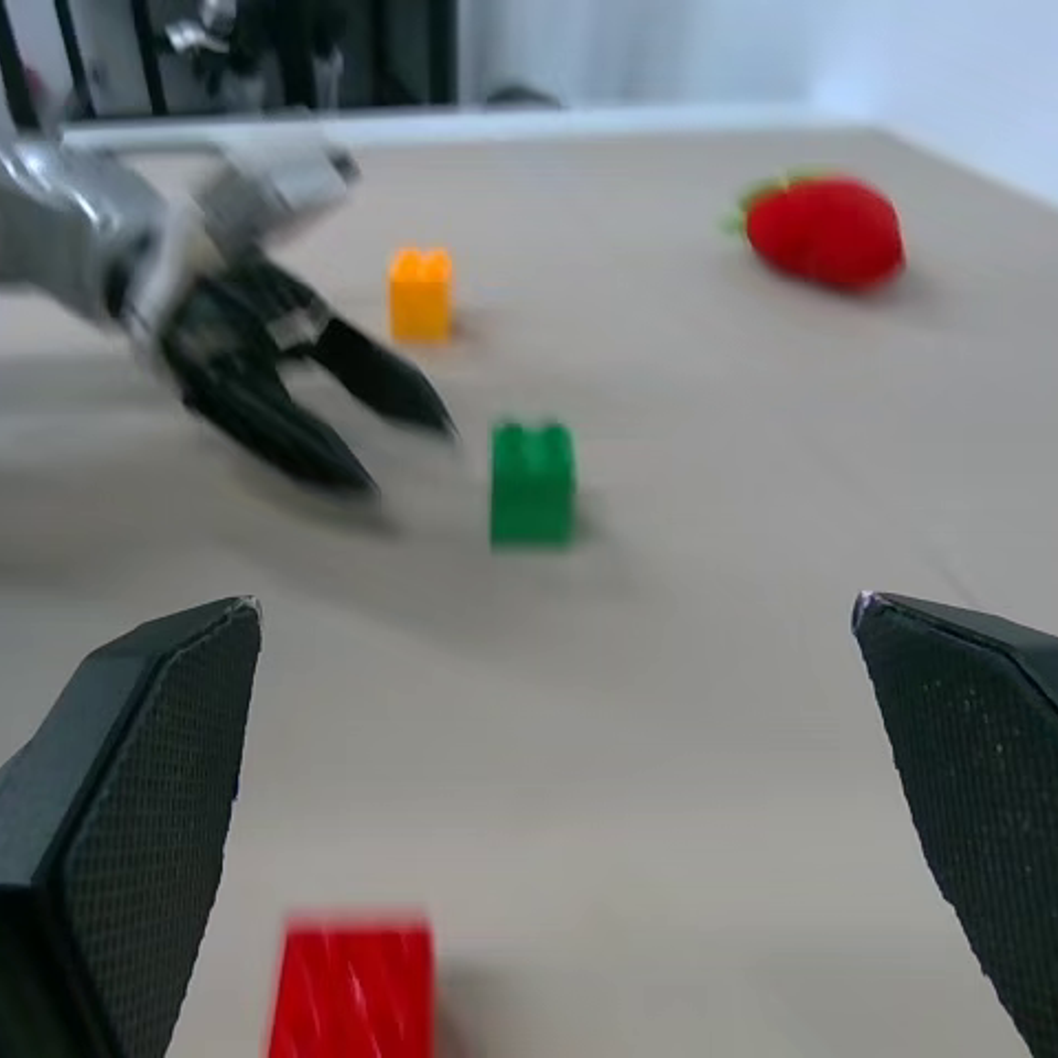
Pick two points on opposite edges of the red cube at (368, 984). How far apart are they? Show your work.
Physical size ≈ 3.0 cm
Edge pixels: (276, 984), (433, 984)
Size in the image = 433 − 276 = 157 px
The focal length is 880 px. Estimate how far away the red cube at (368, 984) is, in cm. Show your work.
Depth = focal length × physical size ÷ size in the image = 880 × 3.0 ÷ 157 = 16.8 cm
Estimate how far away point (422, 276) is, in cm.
43.6
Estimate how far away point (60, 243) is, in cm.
34.2
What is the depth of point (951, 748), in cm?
8.3
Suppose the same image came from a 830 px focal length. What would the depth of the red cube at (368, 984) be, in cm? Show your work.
Depth = focal length × physical size ÷ size in the image = 830 × 3.0 ÷ 157 = 15.9 cm
